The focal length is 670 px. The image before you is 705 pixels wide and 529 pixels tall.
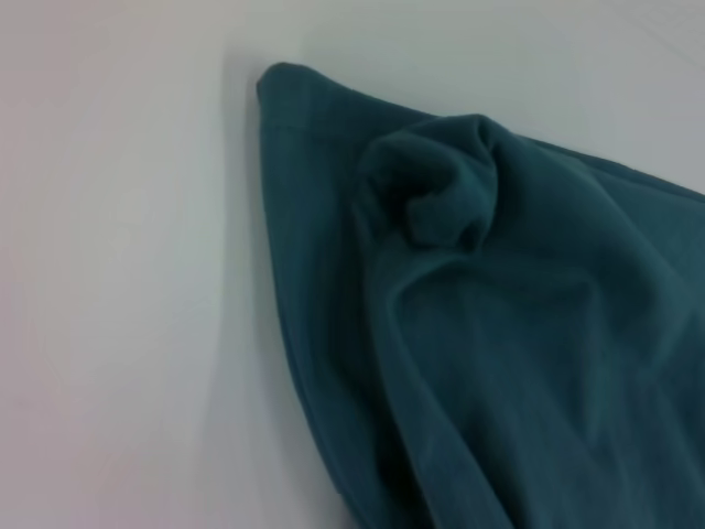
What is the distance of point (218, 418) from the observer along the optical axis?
18.8 centimetres

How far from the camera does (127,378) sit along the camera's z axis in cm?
17.8

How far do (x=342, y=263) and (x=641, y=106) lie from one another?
0.213 meters

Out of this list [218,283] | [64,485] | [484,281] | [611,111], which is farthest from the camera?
[611,111]

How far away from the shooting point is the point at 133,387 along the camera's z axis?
7.02 inches

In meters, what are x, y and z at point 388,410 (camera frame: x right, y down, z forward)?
(0.014, 0.045, 0.214)

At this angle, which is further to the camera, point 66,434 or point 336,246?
point 336,246

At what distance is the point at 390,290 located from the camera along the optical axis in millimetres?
220

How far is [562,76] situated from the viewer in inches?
12.50

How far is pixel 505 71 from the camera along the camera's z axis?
0.297 m

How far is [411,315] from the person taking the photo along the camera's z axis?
232mm

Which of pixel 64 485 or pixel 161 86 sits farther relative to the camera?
pixel 161 86

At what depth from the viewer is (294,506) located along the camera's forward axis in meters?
0.192

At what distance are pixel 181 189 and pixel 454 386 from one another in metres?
0.112

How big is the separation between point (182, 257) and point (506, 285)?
4.94 inches

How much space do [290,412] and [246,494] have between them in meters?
0.026

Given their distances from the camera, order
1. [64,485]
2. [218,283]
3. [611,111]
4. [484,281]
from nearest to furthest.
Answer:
[64,485] → [218,283] → [484,281] → [611,111]

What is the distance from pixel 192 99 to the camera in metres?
0.211

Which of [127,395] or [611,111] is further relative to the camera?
[611,111]

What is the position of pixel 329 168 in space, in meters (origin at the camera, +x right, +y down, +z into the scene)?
(-0.005, -0.034, 0.229)

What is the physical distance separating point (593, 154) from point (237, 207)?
184 millimetres

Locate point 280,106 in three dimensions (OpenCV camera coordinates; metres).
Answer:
(-0.021, -0.054, 0.223)

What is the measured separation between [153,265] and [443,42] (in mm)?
161
